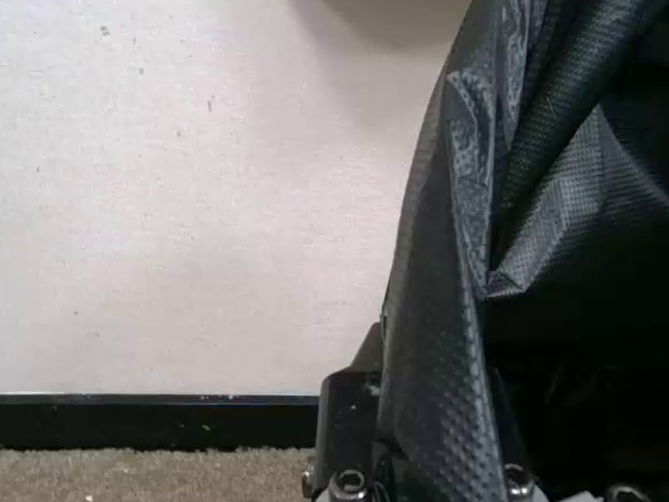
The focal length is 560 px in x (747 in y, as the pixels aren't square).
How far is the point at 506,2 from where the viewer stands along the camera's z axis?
13.2cm

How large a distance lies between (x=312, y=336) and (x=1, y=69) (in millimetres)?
309

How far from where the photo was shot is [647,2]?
0.464 feet

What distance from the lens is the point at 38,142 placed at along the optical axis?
1.495 ft

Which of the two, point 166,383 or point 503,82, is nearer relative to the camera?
point 503,82

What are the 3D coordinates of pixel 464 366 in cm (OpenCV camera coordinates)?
(2.5, 1.6, 10.3)

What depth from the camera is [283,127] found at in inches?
18.55

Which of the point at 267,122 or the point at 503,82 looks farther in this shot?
the point at 267,122

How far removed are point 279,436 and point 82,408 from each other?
0.655ft

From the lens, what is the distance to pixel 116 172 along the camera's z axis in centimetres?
47.2

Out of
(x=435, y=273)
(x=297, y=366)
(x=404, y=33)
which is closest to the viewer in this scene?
(x=435, y=273)

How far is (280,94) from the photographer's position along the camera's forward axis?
459mm

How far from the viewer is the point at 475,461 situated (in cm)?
9.8

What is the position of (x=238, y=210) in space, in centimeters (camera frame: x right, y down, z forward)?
(-8.4, -2.5, 49.8)

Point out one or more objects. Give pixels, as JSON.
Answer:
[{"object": "trash bag", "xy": [613, 126]}]

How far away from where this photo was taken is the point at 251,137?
1.550ft

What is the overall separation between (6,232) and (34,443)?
0.601ft

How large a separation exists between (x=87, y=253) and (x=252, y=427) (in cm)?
21.2
